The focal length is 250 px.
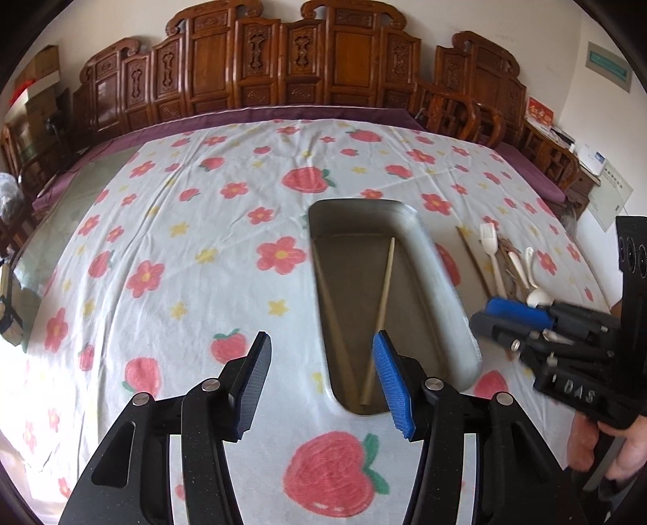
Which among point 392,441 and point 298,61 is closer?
point 392,441

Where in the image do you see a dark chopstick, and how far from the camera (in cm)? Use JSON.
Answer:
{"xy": [473, 259], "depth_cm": 29.5}

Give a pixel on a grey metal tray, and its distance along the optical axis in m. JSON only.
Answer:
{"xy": [449, 283], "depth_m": 0.201}

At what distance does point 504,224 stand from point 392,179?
0.224 metres

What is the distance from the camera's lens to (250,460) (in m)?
0.152

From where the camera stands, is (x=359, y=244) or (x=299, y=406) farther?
(x=359, y=244)

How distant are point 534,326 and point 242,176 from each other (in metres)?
0.427

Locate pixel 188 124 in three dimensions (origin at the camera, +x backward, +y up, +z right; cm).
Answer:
(-84.8, 67.7, -60.5)

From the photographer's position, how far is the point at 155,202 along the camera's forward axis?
1.081ft

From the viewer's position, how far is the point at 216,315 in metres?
0.227

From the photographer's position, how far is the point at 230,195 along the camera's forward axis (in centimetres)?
33.9

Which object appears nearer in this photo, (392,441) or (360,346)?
(392,441)

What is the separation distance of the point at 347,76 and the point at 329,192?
1018mm

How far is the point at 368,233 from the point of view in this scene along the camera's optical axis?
0.976 ft

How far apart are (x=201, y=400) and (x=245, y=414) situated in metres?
0.017

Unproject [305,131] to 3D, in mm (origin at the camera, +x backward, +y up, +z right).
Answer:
(-496, 326, -40)

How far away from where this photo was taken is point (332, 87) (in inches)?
37.67

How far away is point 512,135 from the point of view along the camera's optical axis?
1052 mm

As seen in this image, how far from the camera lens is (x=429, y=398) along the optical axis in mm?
72
